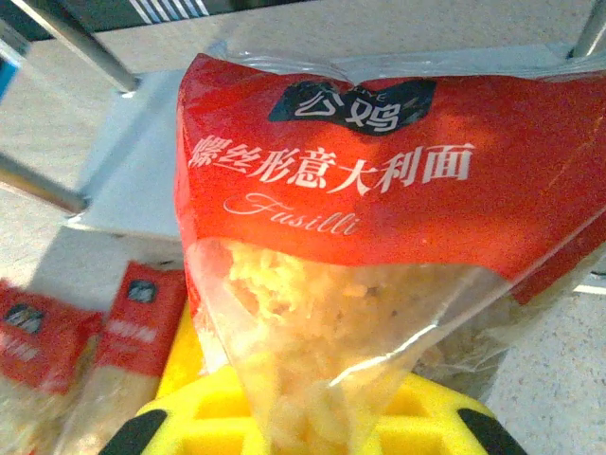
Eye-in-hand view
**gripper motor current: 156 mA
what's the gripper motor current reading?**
The gripper motor current is 156 mA.

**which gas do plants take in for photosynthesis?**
Plants take in carbon dioxide for photosynthesis.

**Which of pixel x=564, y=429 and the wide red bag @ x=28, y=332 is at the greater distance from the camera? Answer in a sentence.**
That would be the wide red bag @ x=28, y=332.

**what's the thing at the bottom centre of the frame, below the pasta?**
Yellow gripper fingers

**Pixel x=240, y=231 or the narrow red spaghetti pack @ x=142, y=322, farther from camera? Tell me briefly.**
the narrow red spaghetti pack @ x=142, y=322

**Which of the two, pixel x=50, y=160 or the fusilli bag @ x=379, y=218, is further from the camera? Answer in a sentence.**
My answer is pixel x=50, y=160.

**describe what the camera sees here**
A yellow gripper is at a red and clear bag of fusilli, with more red packs at lower left and a pale blue surface with metal legs behind.

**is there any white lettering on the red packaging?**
Yes, there is white lettering on the red packaging.

